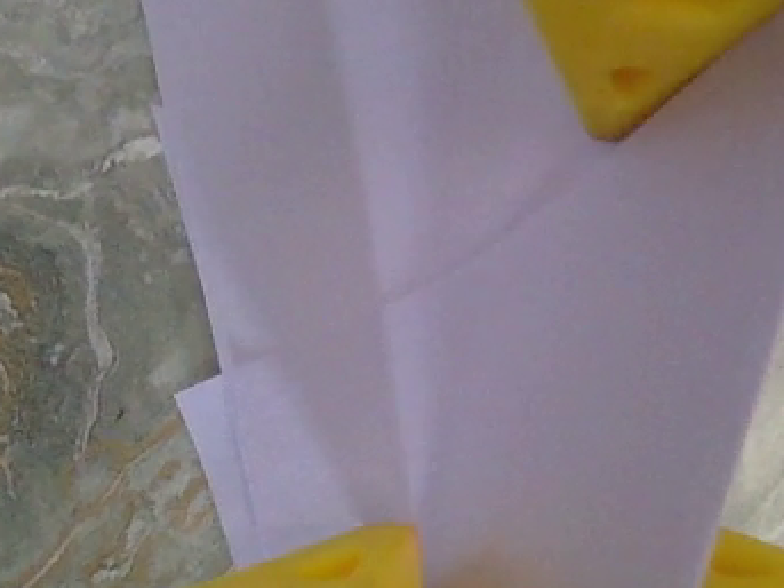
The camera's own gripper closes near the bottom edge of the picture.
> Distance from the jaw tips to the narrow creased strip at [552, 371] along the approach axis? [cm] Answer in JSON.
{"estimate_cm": 1.1}
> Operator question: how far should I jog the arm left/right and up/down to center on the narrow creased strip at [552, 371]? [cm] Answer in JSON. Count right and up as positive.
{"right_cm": 0.2, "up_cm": 1.8}
